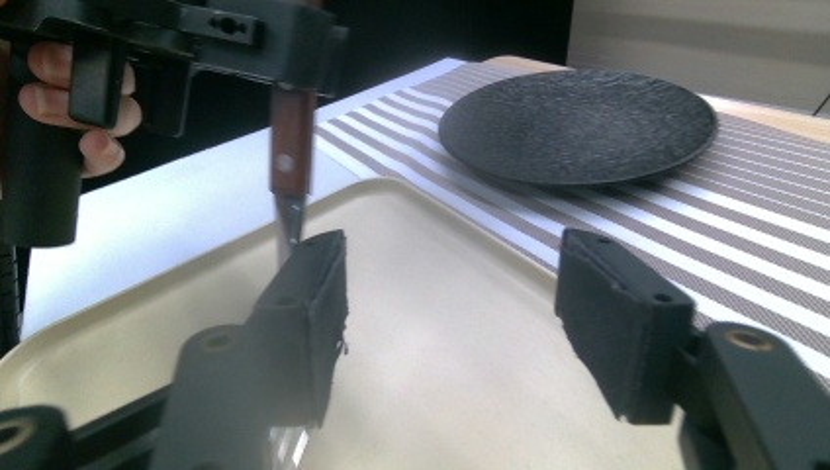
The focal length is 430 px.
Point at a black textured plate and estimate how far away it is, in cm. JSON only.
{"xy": [580, 128], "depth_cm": 35.4}
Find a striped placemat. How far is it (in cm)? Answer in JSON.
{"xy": [725, 224], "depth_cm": 24.9}
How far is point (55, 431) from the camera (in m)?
0.058
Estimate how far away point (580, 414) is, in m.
0.173
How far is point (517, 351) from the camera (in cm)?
20.0
